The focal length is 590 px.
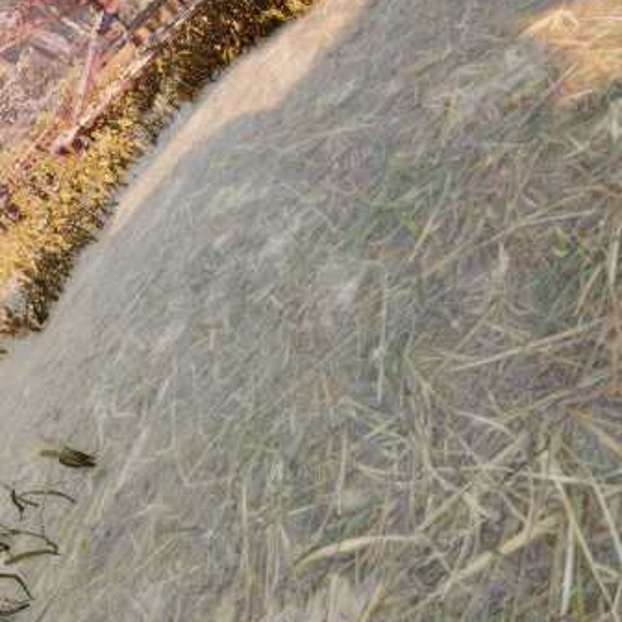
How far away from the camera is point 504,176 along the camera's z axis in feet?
7.35

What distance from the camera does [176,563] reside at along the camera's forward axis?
240 centimetres

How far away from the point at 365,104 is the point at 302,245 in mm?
1185

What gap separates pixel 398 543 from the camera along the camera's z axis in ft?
5.67

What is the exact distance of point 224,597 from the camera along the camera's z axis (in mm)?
2114

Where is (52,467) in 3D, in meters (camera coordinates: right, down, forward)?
(-1.52, 0.89, 3.83)

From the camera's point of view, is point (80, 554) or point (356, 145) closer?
point (80, 554)

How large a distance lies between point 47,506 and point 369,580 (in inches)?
95.4

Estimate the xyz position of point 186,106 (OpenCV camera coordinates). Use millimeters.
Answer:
(-1653, -2764, 7737)

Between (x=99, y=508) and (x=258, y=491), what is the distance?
46.4 inches

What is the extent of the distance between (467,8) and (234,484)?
119 inches

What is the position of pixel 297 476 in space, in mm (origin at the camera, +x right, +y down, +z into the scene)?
(-38, 556, 2174)

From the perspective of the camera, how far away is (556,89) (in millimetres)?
2310

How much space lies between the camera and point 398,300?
229 cm

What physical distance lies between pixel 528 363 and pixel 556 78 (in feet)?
4.51

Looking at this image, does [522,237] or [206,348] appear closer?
[522,237]

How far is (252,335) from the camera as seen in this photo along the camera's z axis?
296 cm

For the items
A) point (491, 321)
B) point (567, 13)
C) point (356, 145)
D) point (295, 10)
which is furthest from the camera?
point (295, 10)

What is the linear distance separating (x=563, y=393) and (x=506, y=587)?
49 centimetres

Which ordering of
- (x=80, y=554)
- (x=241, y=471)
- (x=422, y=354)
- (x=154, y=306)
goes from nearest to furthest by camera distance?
(x=422, y=354) → (x=241, y=471) → (x=80, y=554) → (x=154, y=306)

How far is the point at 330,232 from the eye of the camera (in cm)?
301

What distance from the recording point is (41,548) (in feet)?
10.8

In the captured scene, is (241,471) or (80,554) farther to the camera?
(80,554)
